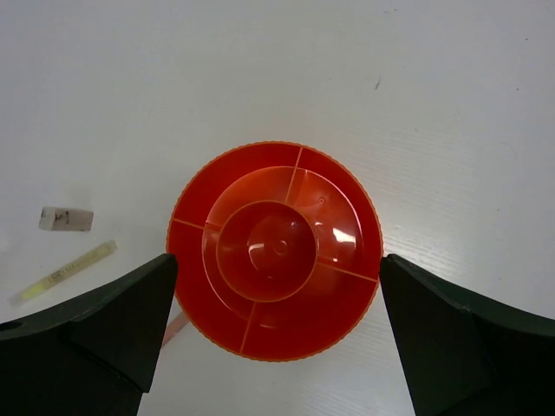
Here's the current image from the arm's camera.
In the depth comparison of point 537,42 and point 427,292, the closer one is point 427,292.
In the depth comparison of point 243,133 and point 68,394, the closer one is point 68,394.
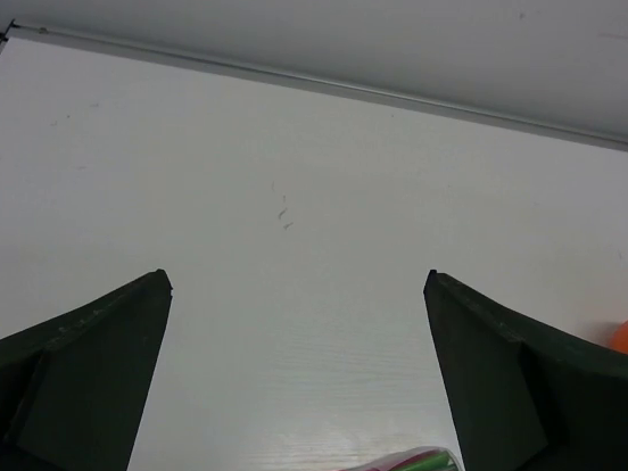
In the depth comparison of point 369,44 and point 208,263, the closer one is point 208,263.
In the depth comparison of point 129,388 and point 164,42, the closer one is point 129,388.
